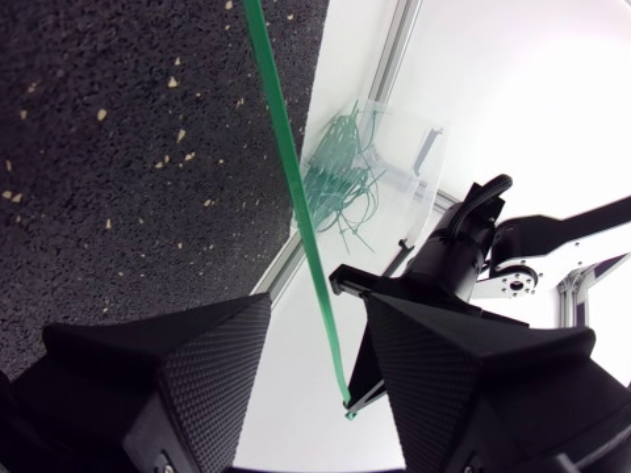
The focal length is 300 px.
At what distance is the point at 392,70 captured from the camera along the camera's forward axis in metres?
0.532

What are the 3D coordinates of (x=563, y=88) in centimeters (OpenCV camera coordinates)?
(49.8, -29.0, 38.6)

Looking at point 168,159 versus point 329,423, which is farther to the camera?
point 329,423

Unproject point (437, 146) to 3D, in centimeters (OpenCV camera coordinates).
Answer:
(18.4, -13.5, 41.1)

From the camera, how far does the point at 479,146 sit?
594 millimetres

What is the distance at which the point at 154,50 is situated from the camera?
0.092 meters

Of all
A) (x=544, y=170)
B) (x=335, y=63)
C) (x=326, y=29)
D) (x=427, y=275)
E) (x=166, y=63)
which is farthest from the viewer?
(x=544, y=170)

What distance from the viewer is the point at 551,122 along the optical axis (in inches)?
17.83

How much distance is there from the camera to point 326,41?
0.256m

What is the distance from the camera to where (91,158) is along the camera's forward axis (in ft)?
0.302

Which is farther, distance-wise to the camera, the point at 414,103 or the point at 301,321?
the point at 414,103

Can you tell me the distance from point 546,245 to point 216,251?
0.927 feet

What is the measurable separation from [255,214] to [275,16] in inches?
7.67

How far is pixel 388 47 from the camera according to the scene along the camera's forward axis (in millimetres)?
493

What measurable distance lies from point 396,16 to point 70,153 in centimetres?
57.6

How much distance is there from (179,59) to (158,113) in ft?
0.088

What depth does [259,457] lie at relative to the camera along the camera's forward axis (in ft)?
1.303

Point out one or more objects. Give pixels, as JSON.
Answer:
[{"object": "tie", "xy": [293, 197]}]
